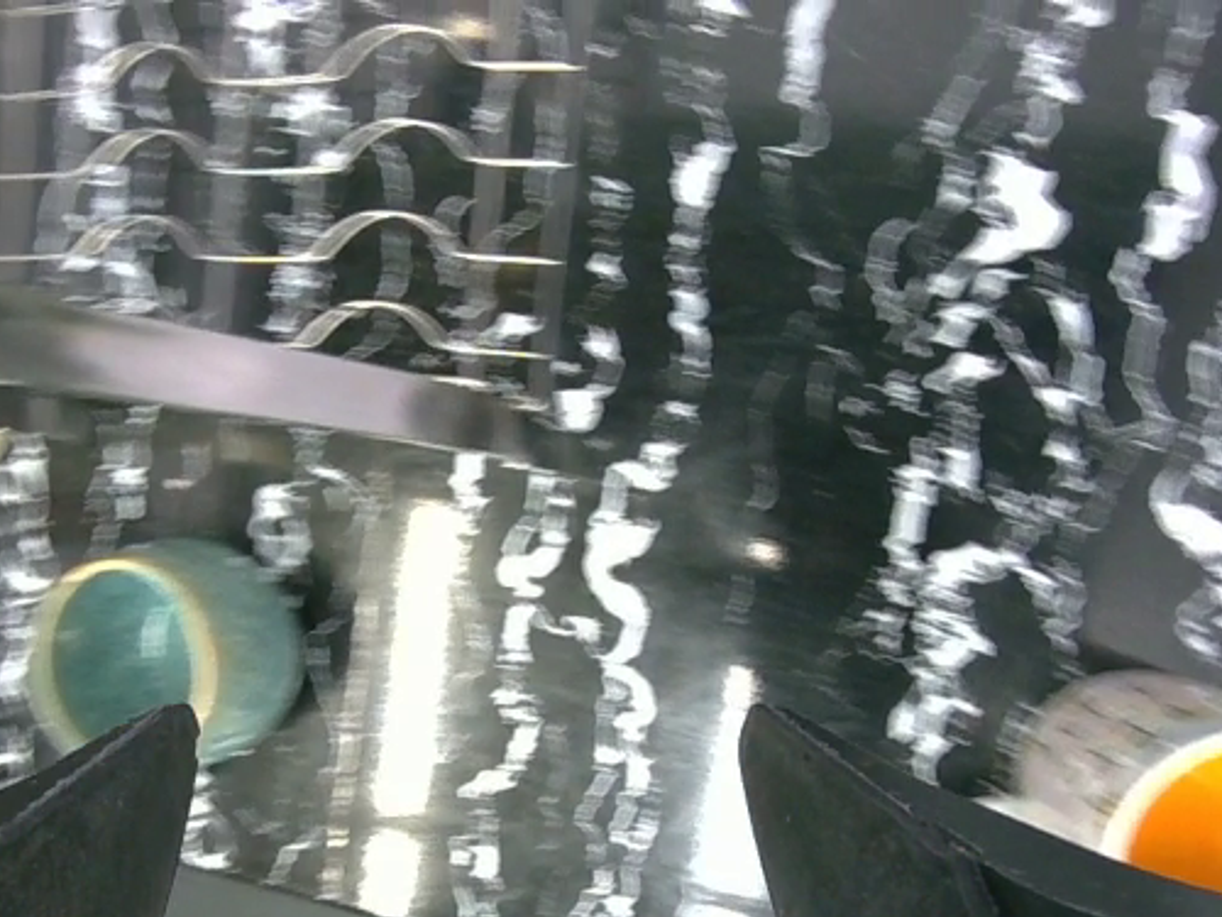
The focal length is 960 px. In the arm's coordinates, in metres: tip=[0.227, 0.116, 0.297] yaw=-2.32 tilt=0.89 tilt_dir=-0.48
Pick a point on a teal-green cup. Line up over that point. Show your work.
Teal-green cup: pixel (94, 666)
Going straight down, the gripper lands at: (684, 626)
Gap right in the picture ≈ -0.268 m
Gap up in the picture ≈ -0.017 m
Picture right, in the arm's axes = (cos(yaw), sin(yaw)) = (cos(-2.32), sin(-2.32)) = (-0.681, -0.732)
Picture up, in the arm's axes = (-sin(yaw), cos(yaw)) = (0.732, -0.681)
Move = gap right × picture right + gap up × picture up = -0.268 × (-0.681, -0.732) + (-0.017) × (0.732, -0.681) = (0.170, 0.208) m
Goal = tip + move = (0.227, 0.116) + (0.170, 0.208) = (0.397, 0.324) m
Length of the move = √(0.170² + 0.208²) = 0.269 m
Lined up already (within 0.02 m)? 0.269 ≥ 0.02, so no
